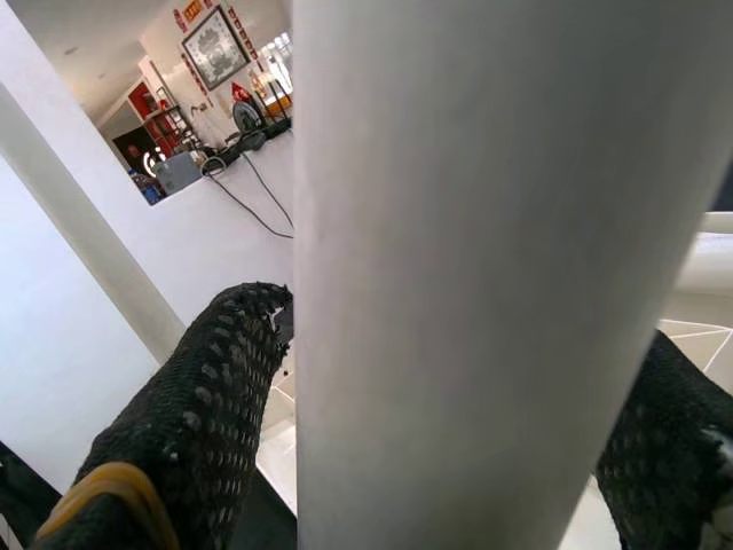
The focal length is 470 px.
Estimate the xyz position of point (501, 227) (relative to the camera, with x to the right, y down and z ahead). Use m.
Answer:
(0.013, -0.004, 0.046)

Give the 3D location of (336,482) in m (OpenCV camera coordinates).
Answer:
(-0.004, 0.030, 0.064)

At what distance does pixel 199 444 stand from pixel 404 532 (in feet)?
0.10

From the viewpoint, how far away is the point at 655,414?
6.3 cm

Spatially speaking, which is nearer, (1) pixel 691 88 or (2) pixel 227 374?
(1) pixel 691 88

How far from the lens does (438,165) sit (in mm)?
44

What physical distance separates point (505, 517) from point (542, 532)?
0.01 metres

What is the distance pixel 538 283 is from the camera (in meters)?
0.05

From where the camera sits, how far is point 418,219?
47 mm

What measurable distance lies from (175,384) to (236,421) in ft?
0.04

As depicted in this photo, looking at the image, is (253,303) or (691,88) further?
(253,303)

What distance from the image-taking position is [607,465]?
0.234ft

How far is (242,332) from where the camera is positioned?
77 millimetres

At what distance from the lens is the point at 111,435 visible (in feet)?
0.19

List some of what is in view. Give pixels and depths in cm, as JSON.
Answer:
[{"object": "shaft", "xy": [494, 262], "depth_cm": 4.7}]

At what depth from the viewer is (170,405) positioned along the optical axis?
6.1cm
